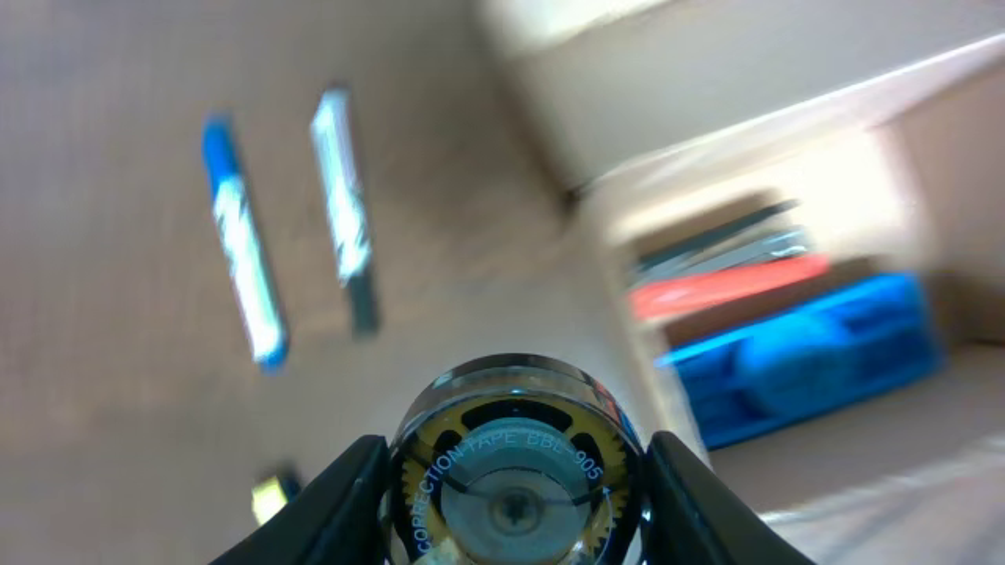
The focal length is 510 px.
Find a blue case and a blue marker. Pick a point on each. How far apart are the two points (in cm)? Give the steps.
Blue case: pixel (845, 347), depth ~ 25.2 cm
Blue marker: pixel (231, 211), depth ~ 28.7 cm
Offset across the image ~ 33.2 cm
Depth offset = 28.7 - 25.2 = 3.5 cm
Distance = sqrt(offset across the image**2 + depth offset**2) = sqrt(33.2**2 + 3.5**2) = 33.4 cm
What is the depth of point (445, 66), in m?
0.295
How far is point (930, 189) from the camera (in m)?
0.266
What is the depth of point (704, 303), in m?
0.263
